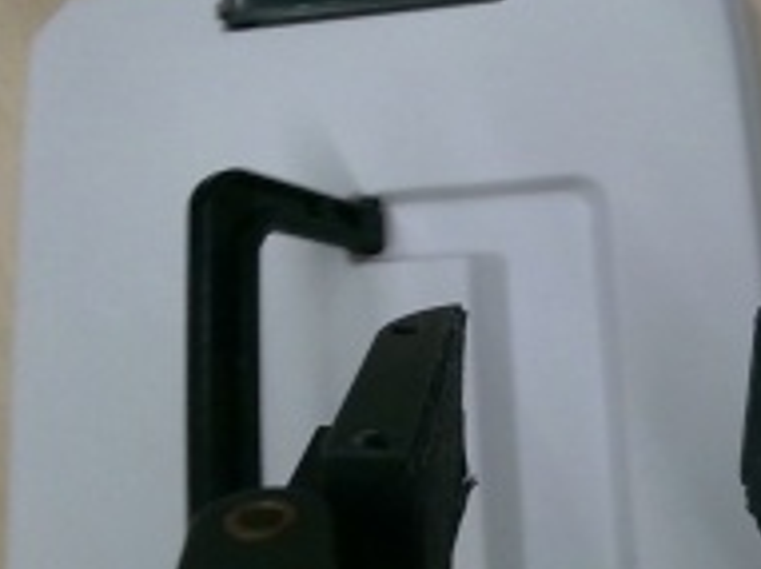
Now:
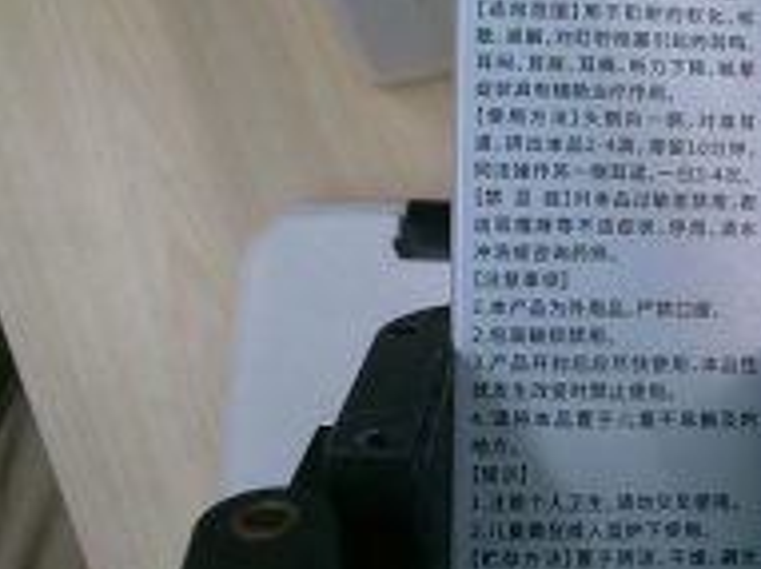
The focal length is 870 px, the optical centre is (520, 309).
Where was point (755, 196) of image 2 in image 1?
moved
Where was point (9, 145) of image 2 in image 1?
out of view
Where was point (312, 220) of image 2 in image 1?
out of view
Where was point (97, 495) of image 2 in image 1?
out of view
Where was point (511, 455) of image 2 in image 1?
moved
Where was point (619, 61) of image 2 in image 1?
out of view
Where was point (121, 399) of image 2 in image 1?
out of view
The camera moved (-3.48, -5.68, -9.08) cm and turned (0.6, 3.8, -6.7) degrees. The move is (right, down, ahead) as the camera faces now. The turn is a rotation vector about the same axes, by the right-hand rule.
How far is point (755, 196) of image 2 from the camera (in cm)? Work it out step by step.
Match in image 1: it moved, so can't triangulate
Estimated depth: about 8.2 cm
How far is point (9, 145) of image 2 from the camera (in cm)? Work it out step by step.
Match in image 1: out of view, so can't triangulate
Estimated depth: about 32.9 cm
